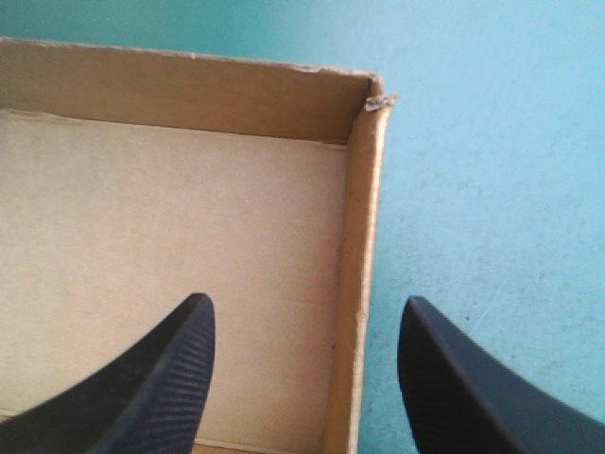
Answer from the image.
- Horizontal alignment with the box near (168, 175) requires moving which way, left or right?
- Left!
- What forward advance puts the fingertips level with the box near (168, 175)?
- It's 16.3 centimetres.
